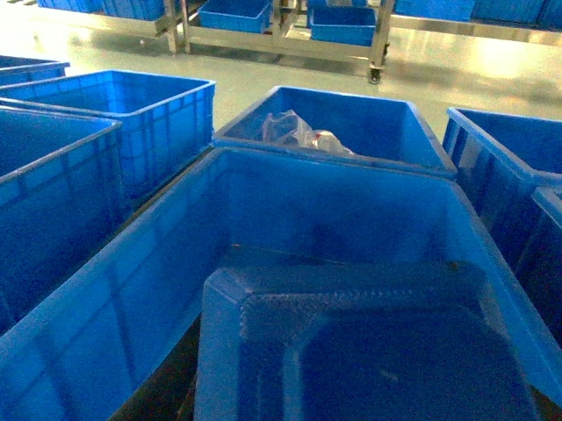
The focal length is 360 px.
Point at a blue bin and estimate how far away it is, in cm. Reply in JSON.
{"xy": [400, 138], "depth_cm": 84.6}
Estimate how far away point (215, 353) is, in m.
0.08
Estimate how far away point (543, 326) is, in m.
0.24
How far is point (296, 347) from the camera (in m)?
0.07
